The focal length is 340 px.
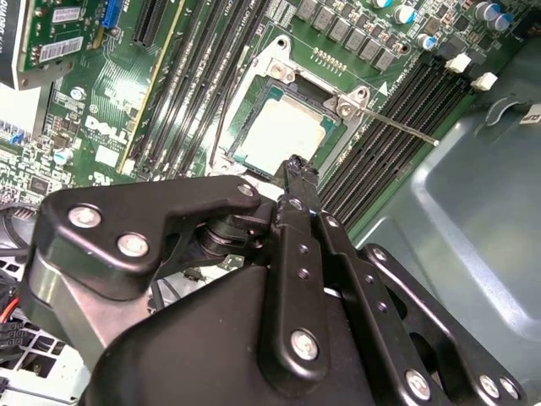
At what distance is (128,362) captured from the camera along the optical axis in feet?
0.169

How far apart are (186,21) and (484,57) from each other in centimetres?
16.6

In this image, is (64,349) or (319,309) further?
(64,349)

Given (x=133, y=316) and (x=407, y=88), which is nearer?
(x=133, y=316)

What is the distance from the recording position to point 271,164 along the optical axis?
0.216m

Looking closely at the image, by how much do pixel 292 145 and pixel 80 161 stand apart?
0.142m

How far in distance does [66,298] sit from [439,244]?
0.591ft

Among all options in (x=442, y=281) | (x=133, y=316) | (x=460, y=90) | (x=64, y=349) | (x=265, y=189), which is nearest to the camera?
(x=133, y=316)

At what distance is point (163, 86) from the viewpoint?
7.55 inches

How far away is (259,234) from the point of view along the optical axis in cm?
11.4

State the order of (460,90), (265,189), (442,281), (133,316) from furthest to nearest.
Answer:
(460,90) → (442,281) → (265,189) → (133,316)

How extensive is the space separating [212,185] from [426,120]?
161 mm

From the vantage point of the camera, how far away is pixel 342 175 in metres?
0.227

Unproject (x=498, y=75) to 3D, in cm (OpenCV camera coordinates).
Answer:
(13.6, -7.4, 19.6)

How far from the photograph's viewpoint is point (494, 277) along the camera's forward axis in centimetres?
15.0

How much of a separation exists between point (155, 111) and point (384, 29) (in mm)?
138

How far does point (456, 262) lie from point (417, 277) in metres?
0.025

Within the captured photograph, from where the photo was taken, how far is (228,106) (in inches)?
7.95

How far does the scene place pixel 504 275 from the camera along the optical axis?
147 mm

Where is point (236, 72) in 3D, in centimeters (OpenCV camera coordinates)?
(-1.9, -7.4, 19.2)

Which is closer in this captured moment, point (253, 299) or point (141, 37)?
point (253, 299)

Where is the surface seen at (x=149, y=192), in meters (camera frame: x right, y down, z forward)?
(-0.031, -0.002, 0.087)

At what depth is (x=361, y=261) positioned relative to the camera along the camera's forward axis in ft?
0.340
